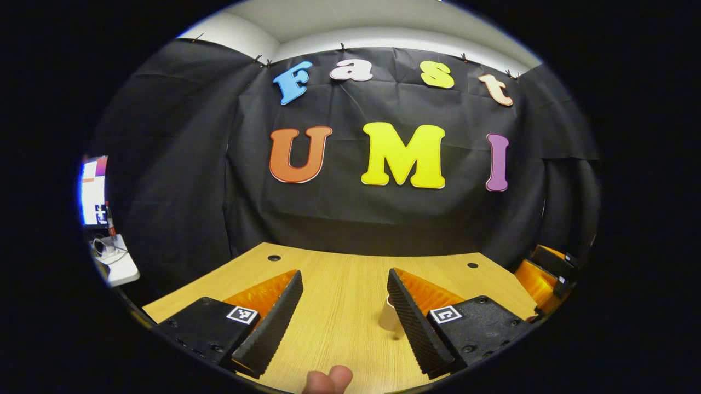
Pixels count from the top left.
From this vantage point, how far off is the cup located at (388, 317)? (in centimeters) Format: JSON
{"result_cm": 26.6}

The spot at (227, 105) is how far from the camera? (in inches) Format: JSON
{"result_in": 23.0}

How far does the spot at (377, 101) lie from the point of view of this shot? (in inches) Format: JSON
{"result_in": 25.1}

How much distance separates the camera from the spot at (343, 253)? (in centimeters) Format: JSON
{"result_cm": 71.2}

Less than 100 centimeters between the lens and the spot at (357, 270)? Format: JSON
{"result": true}

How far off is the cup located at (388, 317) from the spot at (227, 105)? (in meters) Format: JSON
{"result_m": 1.091}

